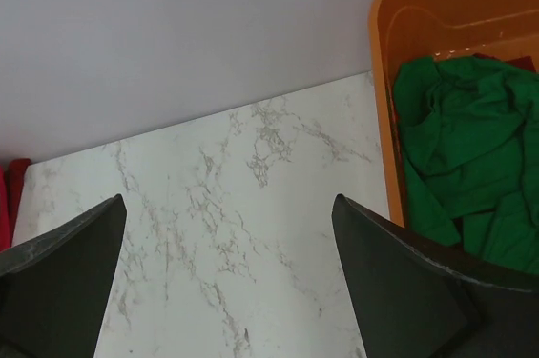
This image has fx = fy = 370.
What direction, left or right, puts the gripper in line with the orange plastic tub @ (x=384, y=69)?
right
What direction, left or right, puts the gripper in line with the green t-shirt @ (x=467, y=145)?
right
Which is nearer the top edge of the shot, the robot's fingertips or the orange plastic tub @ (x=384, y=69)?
the orange plastic tub @ (x=384, y=69)
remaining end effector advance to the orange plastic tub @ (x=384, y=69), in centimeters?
19 cm
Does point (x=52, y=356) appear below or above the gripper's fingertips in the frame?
below
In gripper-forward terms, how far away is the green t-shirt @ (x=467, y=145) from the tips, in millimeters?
163 mm
